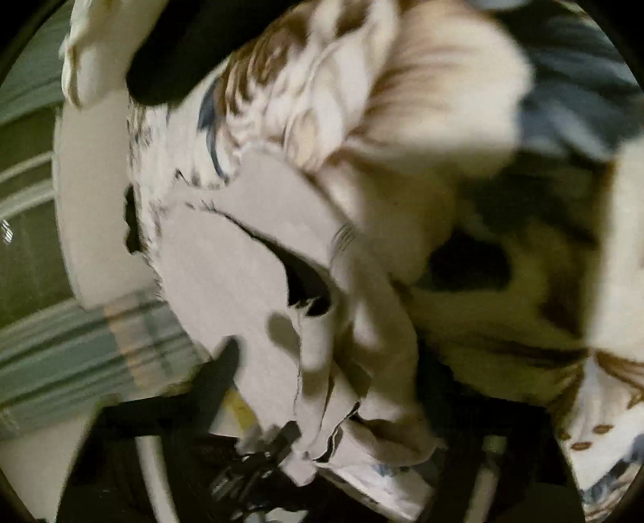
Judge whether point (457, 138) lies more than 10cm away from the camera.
nope

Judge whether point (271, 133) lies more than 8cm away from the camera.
yep

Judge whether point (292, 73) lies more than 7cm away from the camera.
yep

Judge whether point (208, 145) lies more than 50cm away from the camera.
nope

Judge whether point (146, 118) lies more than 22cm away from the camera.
yep

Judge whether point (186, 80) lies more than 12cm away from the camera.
yep

